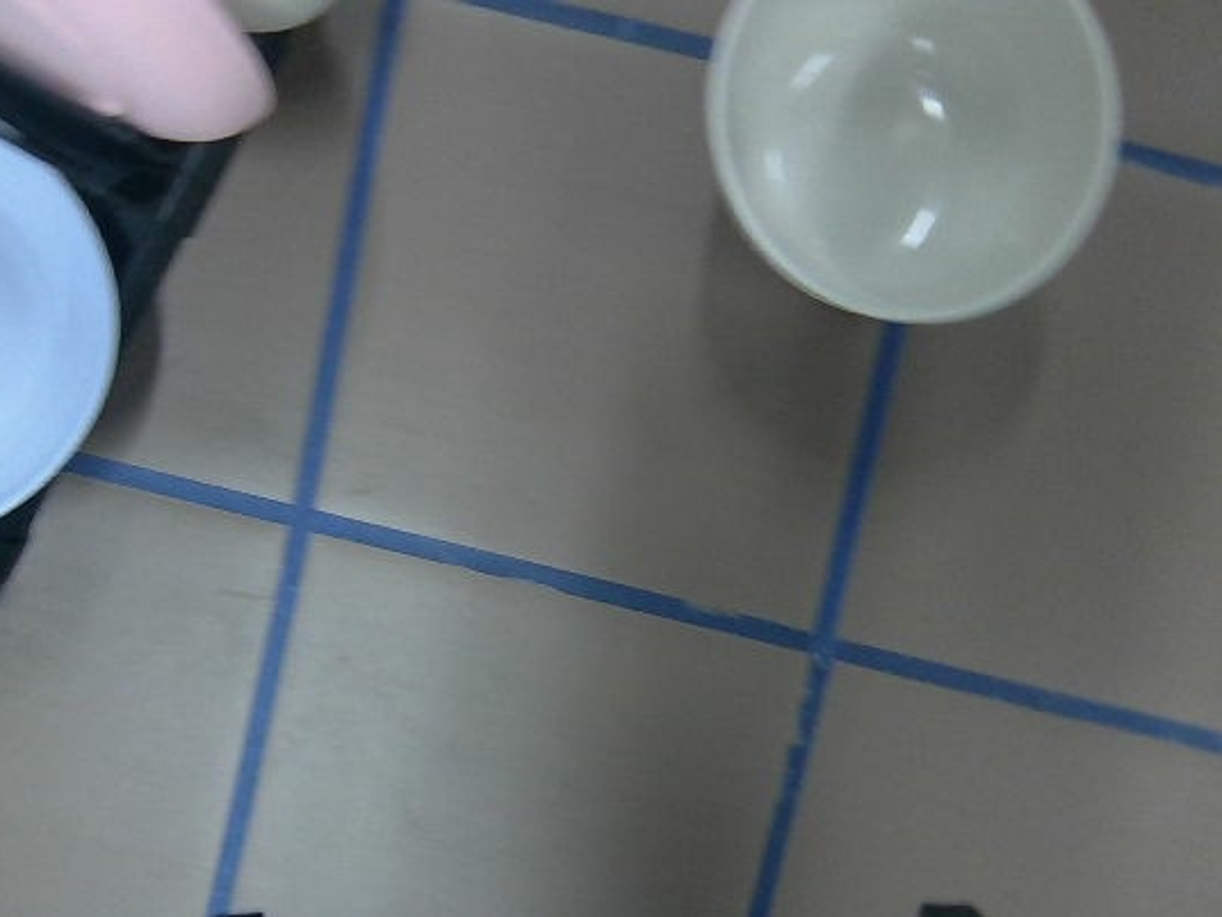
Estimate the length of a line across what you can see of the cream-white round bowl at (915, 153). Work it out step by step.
Physical size ~ 15.4 cm
Edges: (714, 160), (1118, 160)
Size in pixels = 1118 - 714 = 404 px
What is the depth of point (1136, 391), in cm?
47.3
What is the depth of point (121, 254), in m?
0.450
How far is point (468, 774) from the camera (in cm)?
48.6
